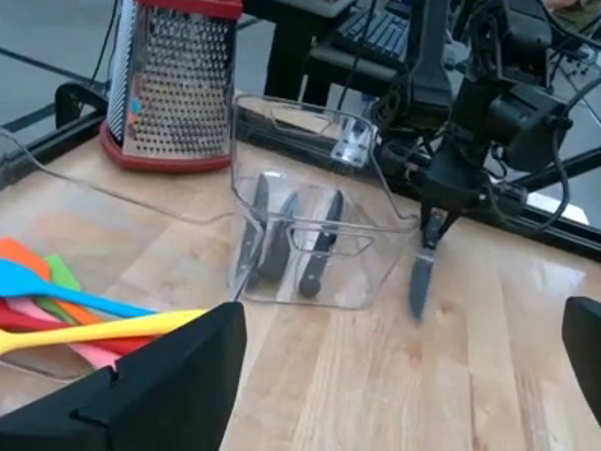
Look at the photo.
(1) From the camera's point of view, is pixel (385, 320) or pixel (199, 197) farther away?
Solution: That would be pixel (199, 197).
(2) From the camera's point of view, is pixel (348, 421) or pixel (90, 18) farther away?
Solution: That would be pixel (90, 18).
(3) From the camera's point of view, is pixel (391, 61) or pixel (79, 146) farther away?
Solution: That would be pixel (391, 61).
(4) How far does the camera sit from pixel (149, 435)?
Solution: 7.0 centimeters from the camera.
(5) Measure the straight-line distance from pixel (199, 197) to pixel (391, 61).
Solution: Roughly 59.2 centimeters in a straight line.
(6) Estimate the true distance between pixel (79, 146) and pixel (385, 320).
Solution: About 41.6 centimeters, straight-line.
